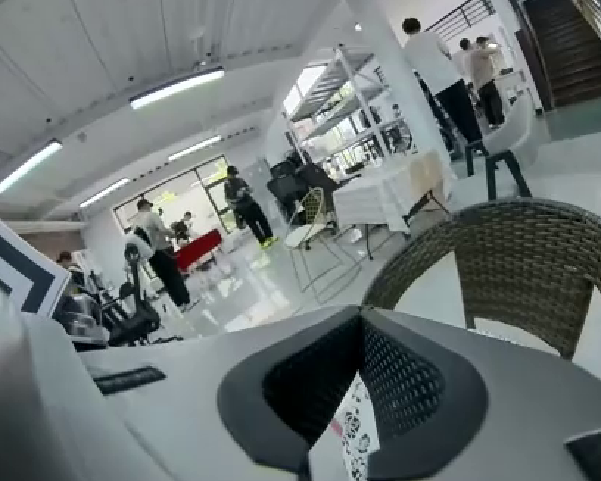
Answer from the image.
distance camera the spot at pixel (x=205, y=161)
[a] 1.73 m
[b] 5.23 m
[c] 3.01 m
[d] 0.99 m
[b]
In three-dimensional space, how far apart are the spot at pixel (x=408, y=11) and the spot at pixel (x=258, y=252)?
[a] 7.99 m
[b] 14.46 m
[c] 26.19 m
[a]
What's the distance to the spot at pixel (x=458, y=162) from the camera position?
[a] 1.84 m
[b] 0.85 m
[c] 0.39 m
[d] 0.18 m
[a]
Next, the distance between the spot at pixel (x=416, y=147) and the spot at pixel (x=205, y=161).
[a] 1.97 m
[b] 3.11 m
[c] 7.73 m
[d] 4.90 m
[d]
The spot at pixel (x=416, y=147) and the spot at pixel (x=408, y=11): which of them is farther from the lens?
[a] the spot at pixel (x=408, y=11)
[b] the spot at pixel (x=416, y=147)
[a]
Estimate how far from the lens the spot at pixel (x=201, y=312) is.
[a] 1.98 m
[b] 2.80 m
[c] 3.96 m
[b]
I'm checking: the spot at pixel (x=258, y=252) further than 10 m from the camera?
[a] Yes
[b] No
[b]
